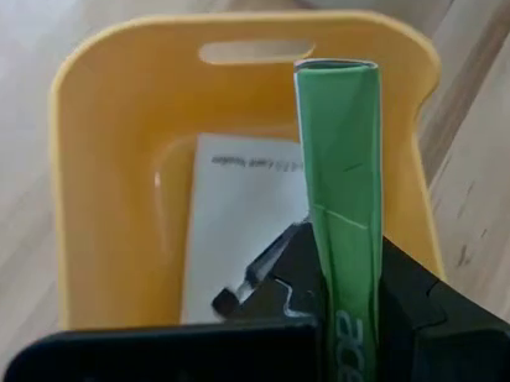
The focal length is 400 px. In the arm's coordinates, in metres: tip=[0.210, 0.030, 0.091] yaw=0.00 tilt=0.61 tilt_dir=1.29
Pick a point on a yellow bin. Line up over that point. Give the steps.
Yellow bin: at (141, 95)
Going straight down, the gripper lands at: (296, 263)
Gap right in the picture ≈ -0.074 m
Gap up in the picture ≈ 0.069 m
Picture right, in the arm's axes = (cos(yaw), sin(yaw)) = (cos(0.00), sin(0.00)) = (1.000, 0.000)
Picture up, in the arm's axes = (-sin(yaw), cos(yaw)) = (0.000, 1.000)
Move = gap right × picture right + gap up × picture up = -0.074 × (1.000, 0.000) + 0.069 × (0.000, 1.000) = (-0.074, 0.069) m
New position = tip + move = (0.210, 0.030) + (-0.074, 0.069) = (0.136, 0.099) m
Distance to move = √((-0.074)² + 0.069²) = 0.101 m
Lined up already (within 0.02 m)? 0.101 ≥ 0.02, so no
